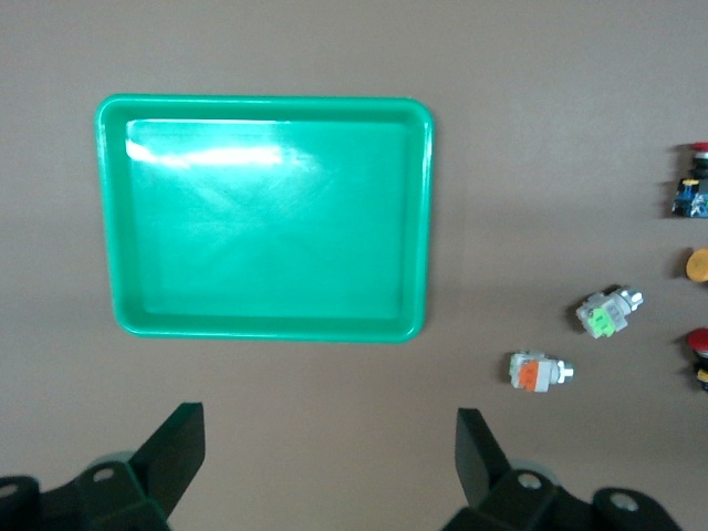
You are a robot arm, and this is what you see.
Question: Now find how far the spot at x=83, y=460 is from the spot at x=413, y=467. In millimetres, please. Leave out the unit.
Answer: 409

Question: Along the viewing direction, how far away is the spot at x=228, y=191? In millimetres, please. Leave out the unit.
Answer: 458

Question: From this vantage point, how far off is the spot at x=413, y=467? In millimetres, please. Leave out the unit.
Answer: 530

Question: Find the real distance, not the image one, between the spot at x=299, y=433 and the spot at x=230, y=260. In millimetres, please. Leave out the unit.
Answer: 224

Question: Q: distance between the spot at x=196, y=226 and the spot at x=40, y=144? In millimetres, please. Leave out the unit.
Answer: 180

Question: Ranking the spot at x=40, y=144 and the spot at x=83, y=460 by distance from the camera, which comes out farther?
Answer: spot at x=83, y=460

Question: Depth estimate for the spot at x=299, y=433, please. In millimetres, please. Leave out the unit.
Answer: 519

Question: I want to know how far the spot at x=196, y=226 is from the camera. In millimetres, please. Leave out the unit.
Answer: 466

